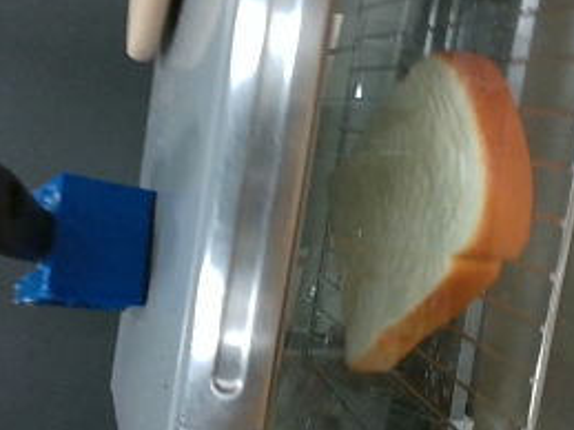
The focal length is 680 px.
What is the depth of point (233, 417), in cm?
16.1
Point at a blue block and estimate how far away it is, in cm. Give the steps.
Pixel: (98, 264)
Edges: (79, 306), (96, 181)
Size in pixels = sqrt((96 - 79)^2 + (306 - 181)^2) = 126 px
Physical size ≈ 5.0 cm
Depth = focal length * physical size / size in pixels = 680 * 5.0 / 126 = 27.0 cm
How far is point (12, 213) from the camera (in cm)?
21.1
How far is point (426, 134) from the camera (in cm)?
27.3
